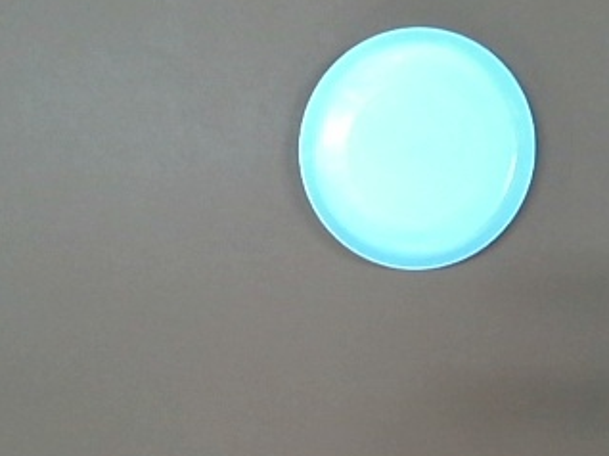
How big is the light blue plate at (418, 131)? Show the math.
True size ≈ 18.5 cm
Opposite edges: (332, 233), (502, 63)
Size in pixels = sqrt((502 - 332)^2 + (233 - 63)^2) = 240 px
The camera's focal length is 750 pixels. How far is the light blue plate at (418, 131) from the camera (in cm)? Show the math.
Distance from the camera = focal length * true size / size in pixels = 750 * 18.5 / 240 = 57.8 cm
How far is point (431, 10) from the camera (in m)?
0.576
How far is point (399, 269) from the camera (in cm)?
61.8
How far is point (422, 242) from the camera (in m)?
0.607
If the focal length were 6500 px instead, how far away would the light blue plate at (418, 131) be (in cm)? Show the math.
Distance from the camera = focal length * true size / size in pixels = 6500 * 18.5 / 240 = 501.0 cm
